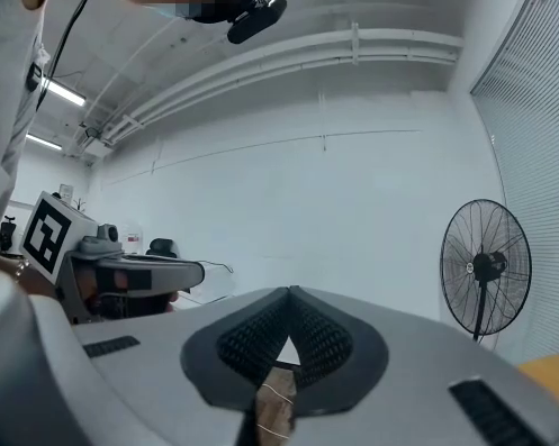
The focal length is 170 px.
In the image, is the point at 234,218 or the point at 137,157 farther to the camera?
the point at 137,157

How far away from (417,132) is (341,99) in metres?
0.836

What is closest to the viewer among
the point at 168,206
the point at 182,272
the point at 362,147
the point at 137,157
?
the point at 182,272

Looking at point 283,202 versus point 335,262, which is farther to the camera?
point 283,202

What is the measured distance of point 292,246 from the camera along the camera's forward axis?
1.481 meters

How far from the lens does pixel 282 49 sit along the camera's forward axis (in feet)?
3.423

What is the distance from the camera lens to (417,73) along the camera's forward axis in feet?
3.813

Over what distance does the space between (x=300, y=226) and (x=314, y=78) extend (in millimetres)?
1734

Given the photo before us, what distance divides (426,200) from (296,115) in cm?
149.8

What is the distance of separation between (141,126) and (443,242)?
4.011 meters

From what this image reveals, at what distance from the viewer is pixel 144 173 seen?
7.962 feet

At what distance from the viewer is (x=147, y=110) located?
1772 millimetres

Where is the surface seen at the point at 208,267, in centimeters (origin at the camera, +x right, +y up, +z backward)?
(-53.3, -34.4, -124.2)

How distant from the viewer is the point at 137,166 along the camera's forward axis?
2.562 metres

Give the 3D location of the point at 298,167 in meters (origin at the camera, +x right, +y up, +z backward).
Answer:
(0.176, 0.510, -1.523)

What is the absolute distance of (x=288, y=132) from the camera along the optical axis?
1.592 meters

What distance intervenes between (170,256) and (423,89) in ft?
11.331

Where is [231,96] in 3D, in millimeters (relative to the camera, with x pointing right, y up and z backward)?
(-686, 1719, -1936)

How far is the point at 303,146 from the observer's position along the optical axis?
1525 millimetres

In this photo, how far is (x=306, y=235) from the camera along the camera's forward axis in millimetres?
1451

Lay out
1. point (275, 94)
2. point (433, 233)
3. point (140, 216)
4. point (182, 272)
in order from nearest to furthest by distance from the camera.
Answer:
point (182, 272) → point (433, 233) → point (275, 94) → point (140, 216)

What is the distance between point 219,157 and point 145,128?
2481 mm

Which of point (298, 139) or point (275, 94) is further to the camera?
point (275, 94)
